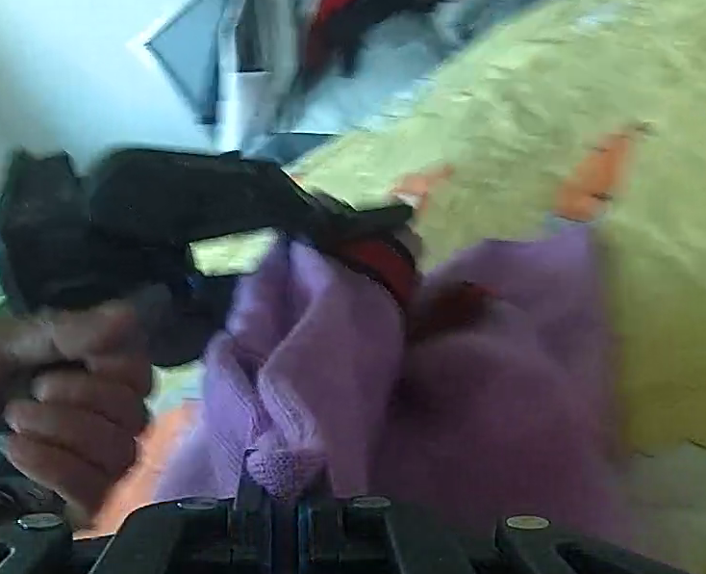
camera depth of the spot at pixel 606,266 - 0.29 m
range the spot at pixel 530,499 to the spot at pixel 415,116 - 0.54 m
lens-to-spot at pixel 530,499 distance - 0.20 m
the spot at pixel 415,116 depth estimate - 0.69 m
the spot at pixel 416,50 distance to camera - 2.03 m
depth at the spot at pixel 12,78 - 2.99 m
